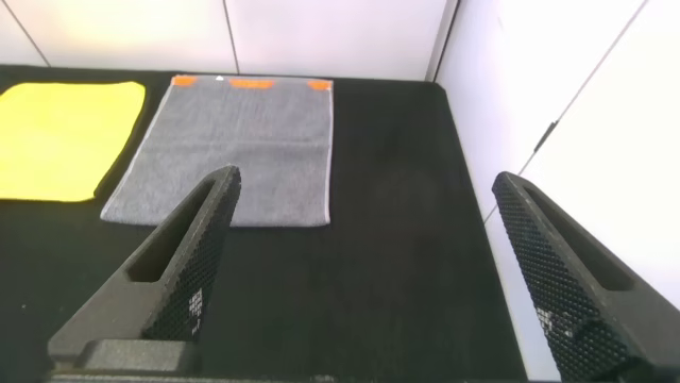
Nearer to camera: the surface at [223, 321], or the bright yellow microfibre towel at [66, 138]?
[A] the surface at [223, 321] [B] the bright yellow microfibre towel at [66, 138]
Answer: [A] the surface at [223, 321]
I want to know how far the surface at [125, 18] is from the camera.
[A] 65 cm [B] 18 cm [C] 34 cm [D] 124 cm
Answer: [A] 65 cm
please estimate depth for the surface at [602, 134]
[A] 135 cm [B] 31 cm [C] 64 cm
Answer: [B] 31 cm
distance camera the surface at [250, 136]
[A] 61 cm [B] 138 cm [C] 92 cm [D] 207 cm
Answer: [A] 61 cm
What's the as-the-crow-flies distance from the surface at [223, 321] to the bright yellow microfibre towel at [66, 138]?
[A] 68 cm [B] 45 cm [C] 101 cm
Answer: [B] 45 cm
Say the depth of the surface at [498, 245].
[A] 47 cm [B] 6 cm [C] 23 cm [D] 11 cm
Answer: [A] 47 cm
